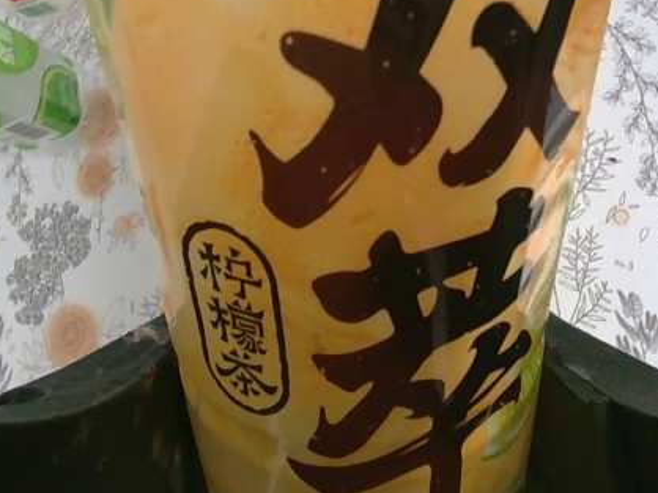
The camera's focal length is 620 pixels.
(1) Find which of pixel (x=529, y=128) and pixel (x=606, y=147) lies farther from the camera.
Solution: pixel (x=606, y=147)
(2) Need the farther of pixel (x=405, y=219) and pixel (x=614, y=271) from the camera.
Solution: pixel (x=614, y=271)
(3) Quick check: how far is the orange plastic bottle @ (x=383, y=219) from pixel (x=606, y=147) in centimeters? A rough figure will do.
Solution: 30 centimeters
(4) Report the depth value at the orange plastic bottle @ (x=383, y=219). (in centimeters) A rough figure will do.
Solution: 6 centimeters
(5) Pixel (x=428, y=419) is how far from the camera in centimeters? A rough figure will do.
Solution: 7 centimeters
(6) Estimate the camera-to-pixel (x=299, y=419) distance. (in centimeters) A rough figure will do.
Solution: 7 centimeters
